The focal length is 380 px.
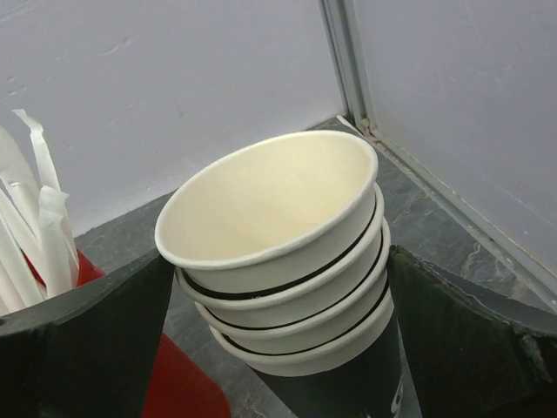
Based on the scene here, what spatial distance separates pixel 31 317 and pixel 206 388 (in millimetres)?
177

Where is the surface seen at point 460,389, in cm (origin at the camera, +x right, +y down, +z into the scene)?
(4.3, 4.3, 8.7)

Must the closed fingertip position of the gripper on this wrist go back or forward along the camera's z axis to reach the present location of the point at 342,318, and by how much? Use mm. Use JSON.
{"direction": "back", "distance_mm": 26}

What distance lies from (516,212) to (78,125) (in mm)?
462

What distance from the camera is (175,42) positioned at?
0.423 metres

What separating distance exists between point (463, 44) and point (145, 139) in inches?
14.32

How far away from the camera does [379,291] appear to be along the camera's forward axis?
13.3 centimetres

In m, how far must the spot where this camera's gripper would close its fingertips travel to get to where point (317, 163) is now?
0.040

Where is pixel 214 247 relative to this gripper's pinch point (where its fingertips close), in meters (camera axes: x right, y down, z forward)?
(-0.027, -0.001, 0.008)

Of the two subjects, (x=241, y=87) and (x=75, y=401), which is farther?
(x=241, y=87)

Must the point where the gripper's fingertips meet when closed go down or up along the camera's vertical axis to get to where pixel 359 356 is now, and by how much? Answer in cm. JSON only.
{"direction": "down", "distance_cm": 3.6}

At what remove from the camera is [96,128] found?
45.0 centimetres

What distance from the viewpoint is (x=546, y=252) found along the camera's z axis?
28.5cm

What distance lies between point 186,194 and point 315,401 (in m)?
0.097

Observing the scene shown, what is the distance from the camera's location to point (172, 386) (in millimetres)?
198

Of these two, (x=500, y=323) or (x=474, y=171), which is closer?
(x=500, y=323)

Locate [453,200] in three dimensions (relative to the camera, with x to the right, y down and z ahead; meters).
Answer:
(0.174, -0.008, 0.370)

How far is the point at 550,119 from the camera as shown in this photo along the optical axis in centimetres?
22.8

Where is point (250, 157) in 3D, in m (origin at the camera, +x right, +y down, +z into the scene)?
(-0.012, -0.023, 0.167)

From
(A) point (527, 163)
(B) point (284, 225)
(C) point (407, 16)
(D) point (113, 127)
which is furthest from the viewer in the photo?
(D) point (113, 127)

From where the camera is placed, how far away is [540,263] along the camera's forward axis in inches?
11.67

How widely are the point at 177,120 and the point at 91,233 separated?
7.16 inches

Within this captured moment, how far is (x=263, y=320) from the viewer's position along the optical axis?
0.117m

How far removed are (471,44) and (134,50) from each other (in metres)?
0.338

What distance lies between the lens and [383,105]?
45.1 centimetres

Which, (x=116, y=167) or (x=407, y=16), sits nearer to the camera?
(x=407, y=16)

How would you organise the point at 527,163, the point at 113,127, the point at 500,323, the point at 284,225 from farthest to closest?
the point at 113,127, the point at 527,163, the point at 284,225, the point at 500,323
